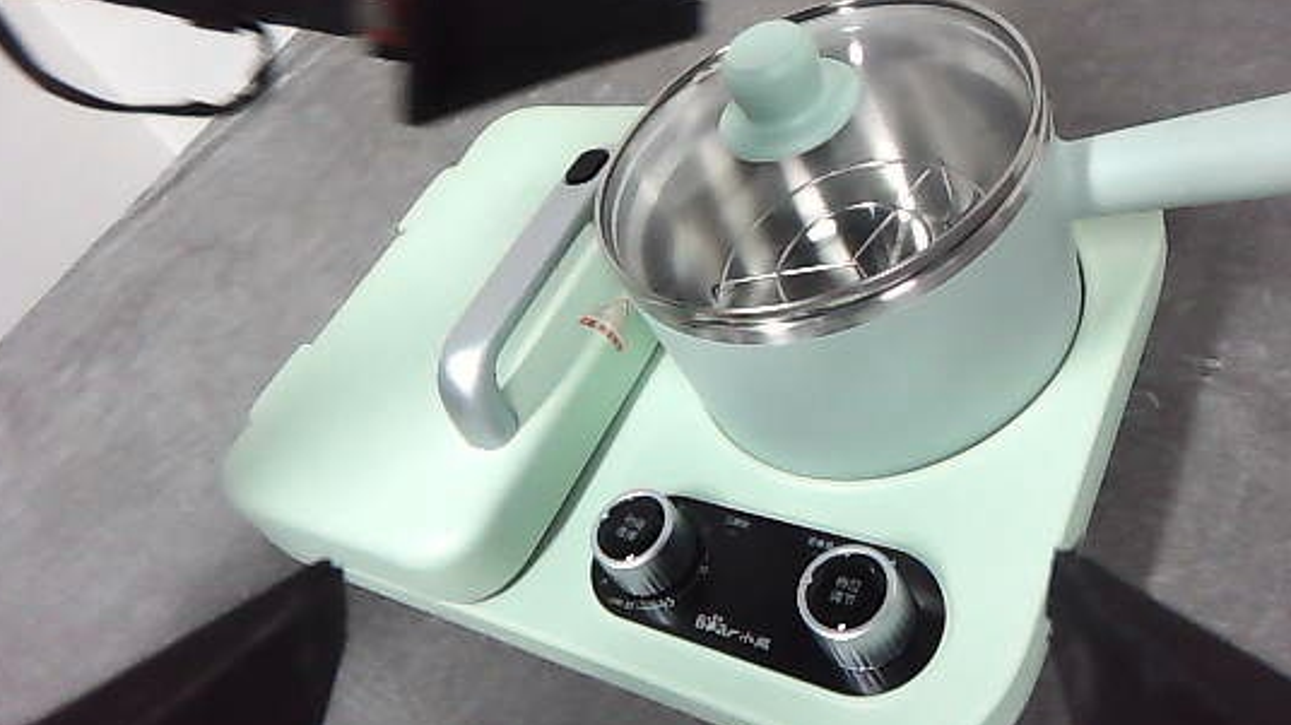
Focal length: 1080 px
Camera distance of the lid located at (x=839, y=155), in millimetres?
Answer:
About 353 millimetres.
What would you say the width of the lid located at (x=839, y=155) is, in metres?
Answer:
About 0.097 metres.
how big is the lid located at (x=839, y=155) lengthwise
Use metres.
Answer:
About 0.151 metres.
